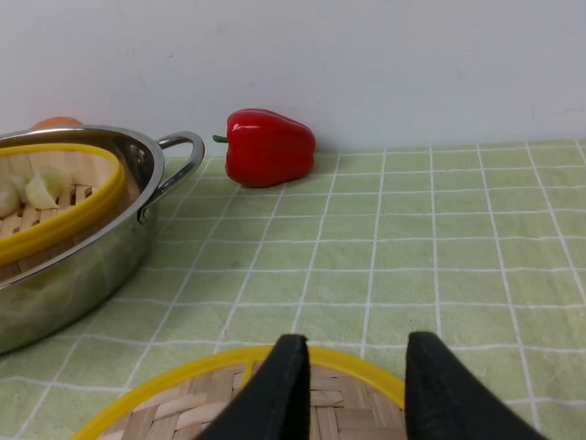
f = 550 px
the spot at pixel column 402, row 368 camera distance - 32 cm.
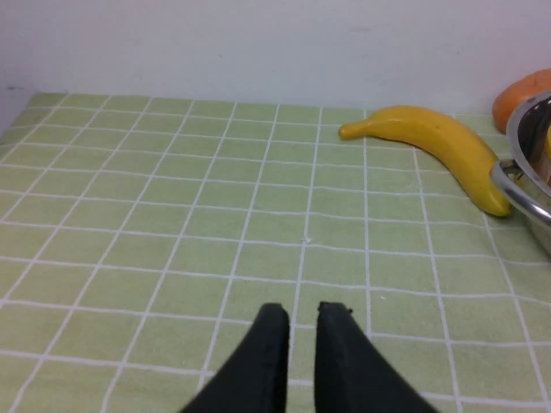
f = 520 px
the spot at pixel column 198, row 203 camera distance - 41 cm.
